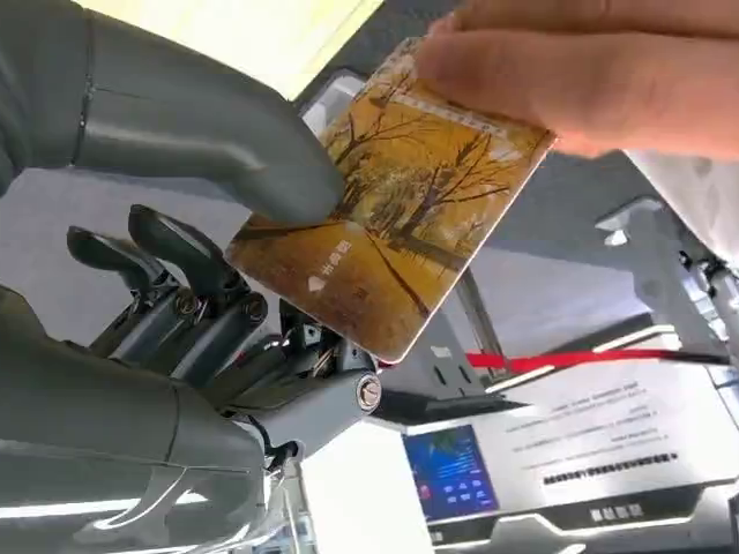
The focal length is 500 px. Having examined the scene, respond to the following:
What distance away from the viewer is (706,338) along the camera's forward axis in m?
2.940

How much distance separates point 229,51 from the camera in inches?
16.64

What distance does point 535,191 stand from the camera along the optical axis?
2.622 meters

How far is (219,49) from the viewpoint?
1.366 feet
